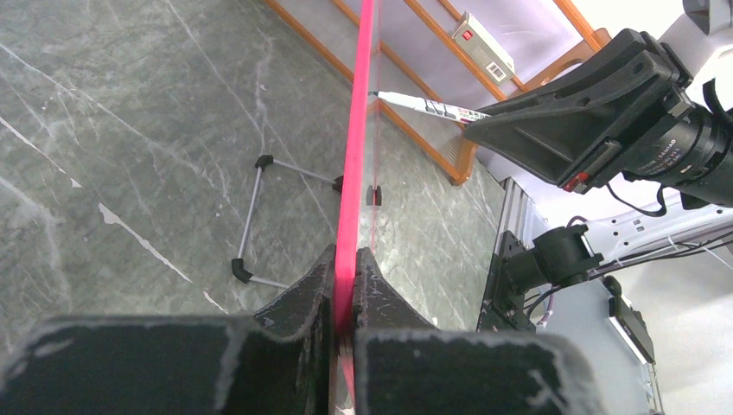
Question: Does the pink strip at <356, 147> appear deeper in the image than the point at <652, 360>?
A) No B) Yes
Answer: A

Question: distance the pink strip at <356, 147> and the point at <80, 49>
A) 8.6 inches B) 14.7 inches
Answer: B

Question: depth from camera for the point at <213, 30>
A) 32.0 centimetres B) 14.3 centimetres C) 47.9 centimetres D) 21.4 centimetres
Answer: C

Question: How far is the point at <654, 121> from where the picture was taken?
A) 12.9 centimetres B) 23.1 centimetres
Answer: B

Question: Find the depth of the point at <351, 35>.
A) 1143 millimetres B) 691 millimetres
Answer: B

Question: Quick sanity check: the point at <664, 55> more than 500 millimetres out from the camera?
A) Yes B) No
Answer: B

